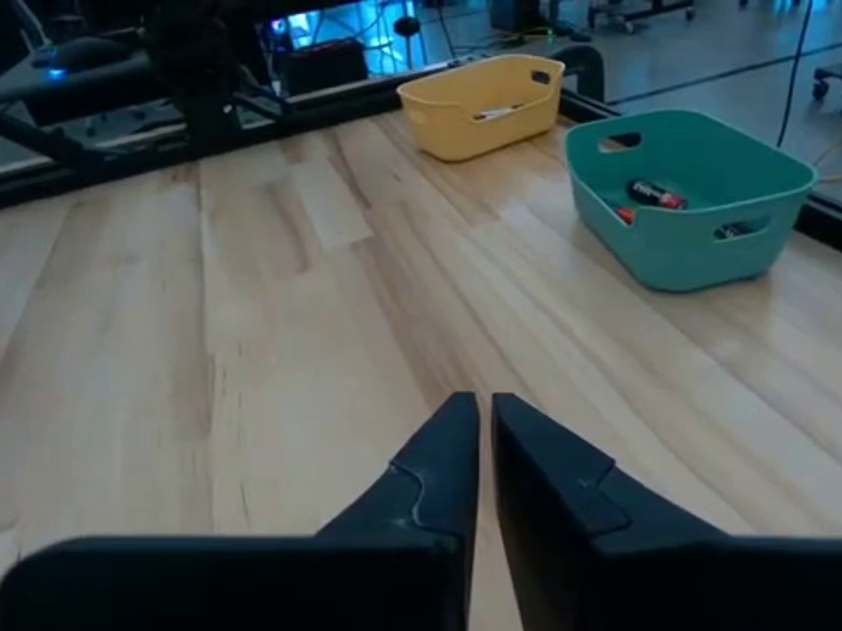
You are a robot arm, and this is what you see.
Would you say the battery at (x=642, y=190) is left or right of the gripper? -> right
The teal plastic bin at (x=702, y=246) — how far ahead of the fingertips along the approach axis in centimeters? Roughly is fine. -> 21 centimetres
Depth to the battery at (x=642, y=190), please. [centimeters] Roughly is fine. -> 42 centimetres
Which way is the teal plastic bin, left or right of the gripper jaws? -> right
